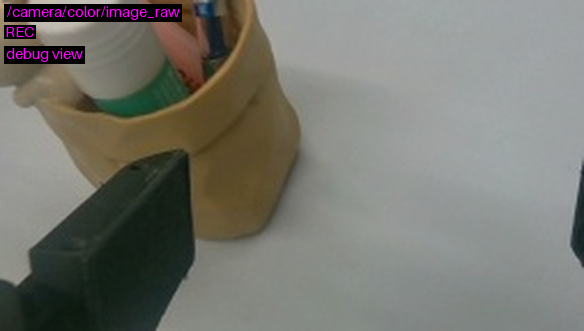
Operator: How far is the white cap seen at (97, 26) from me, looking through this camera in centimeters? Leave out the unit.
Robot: 12.2
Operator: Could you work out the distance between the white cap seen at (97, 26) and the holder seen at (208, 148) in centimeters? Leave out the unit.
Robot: 4.6
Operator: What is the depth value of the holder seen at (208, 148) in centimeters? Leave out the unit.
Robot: 15.2
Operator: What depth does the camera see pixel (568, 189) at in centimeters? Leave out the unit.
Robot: 17.7
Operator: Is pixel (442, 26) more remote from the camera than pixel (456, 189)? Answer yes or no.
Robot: Yes
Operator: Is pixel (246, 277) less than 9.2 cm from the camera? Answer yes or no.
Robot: No
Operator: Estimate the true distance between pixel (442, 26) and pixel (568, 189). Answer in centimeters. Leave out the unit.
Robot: 10.3
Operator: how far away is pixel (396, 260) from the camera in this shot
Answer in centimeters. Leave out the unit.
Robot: 17.9
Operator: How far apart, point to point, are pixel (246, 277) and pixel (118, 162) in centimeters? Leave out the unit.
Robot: 6.5
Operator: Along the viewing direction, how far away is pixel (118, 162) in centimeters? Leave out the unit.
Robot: 15.7
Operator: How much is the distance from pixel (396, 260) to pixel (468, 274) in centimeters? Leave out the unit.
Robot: 2.5
